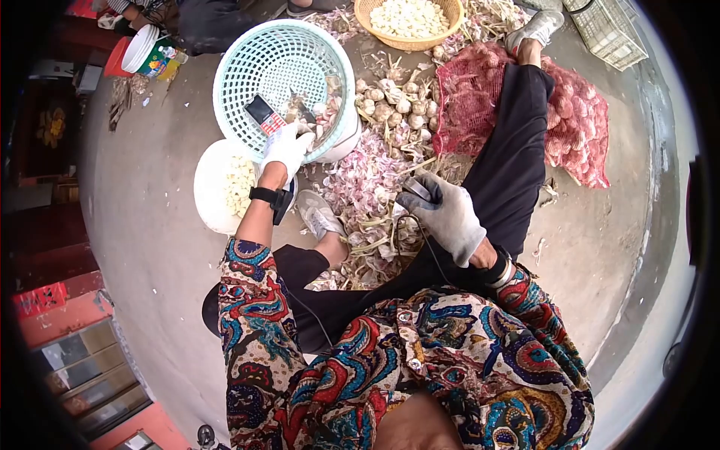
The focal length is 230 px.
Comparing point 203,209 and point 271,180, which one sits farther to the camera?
point 203,209

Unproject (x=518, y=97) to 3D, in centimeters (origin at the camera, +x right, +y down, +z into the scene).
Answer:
(42.0, -29.9, 41.8)

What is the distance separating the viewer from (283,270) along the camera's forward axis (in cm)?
57.3

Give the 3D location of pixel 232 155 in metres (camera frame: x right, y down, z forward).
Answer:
(-0.401, -0.195, 0.669)

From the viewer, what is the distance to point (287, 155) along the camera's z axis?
389 mm

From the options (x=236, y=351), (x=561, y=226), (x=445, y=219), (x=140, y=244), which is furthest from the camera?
(x=140, y=244)

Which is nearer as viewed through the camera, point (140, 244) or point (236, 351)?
point (236, 351)

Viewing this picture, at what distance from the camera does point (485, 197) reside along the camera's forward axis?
41.3 centimetres

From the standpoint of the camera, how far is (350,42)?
0.670 m

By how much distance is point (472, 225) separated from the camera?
0.957 feet

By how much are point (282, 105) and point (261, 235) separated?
344 mm

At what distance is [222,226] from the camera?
2.038ft

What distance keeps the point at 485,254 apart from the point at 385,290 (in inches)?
9.01

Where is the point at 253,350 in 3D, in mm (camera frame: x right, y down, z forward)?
(-123, 167, 228)

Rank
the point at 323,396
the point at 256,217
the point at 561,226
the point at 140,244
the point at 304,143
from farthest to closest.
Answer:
the point at 140,244 > the point at 561,226 > the point at 304,143 > the point at 256,217 > the point at 323,396

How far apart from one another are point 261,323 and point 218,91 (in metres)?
0.489

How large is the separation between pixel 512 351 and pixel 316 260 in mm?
517

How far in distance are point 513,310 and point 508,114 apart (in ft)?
1.500

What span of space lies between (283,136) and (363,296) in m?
0.351

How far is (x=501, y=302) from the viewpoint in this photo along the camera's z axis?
0.956ft

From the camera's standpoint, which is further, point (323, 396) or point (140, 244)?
point (140, 244)

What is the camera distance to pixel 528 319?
0.836 ft

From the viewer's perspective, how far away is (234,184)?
0.693 m
